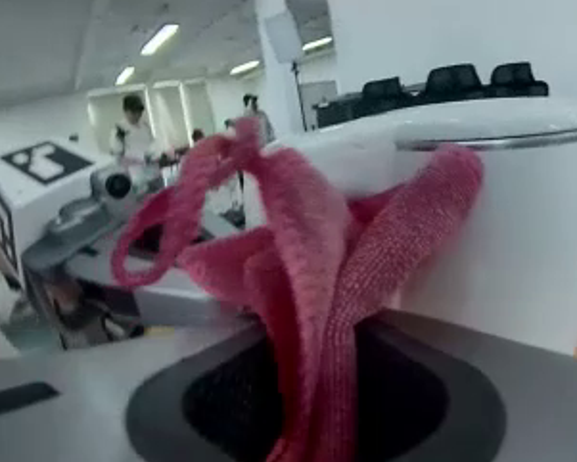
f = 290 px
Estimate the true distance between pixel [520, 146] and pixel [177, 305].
Roughly 18.0 cm in a straight line.
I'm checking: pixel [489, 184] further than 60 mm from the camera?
Yep
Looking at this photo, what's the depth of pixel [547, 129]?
Somewhere near 11.5 cm.
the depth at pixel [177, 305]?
13.1 cm from the camera.
